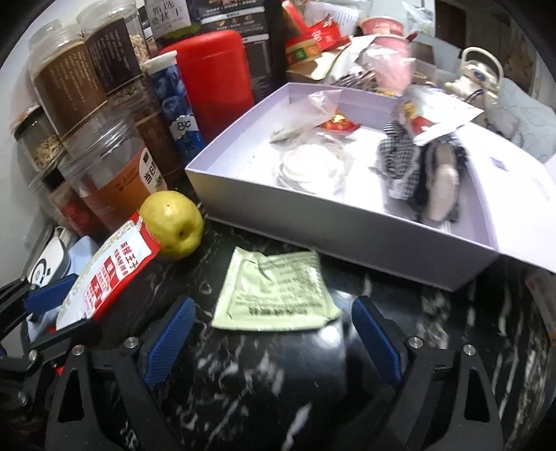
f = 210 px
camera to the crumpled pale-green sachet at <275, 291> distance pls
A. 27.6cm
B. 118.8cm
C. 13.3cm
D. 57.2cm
C. 13.3cm
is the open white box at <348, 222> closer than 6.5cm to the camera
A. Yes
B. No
B. No
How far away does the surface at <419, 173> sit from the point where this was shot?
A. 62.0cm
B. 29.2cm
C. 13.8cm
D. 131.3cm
C. 13.8cm
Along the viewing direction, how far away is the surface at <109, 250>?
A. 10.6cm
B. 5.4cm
A. 10.6cm
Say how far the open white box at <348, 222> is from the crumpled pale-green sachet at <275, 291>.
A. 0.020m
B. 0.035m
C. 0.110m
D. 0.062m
D. 0.062m
